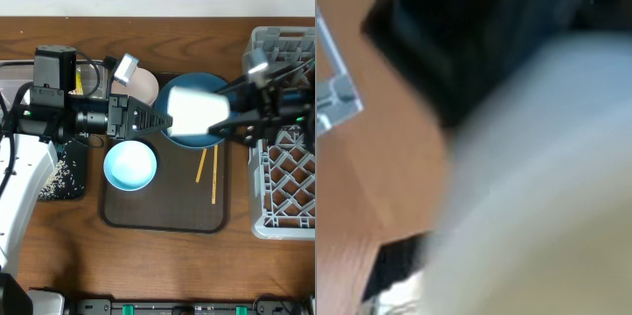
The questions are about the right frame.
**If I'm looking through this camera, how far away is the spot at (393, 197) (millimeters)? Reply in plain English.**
From where the picture was taken, the spot at (393, 197) is about 1033 millimeters away.

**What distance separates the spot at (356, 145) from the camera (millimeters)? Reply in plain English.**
The distance between the lens and the spot at (356, 145) is 1006 millimeters.

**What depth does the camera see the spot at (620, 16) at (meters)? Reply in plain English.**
The camera is separated from the spot at (620, 16) by 0.185 meters.

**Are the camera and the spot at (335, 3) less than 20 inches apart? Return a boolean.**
False

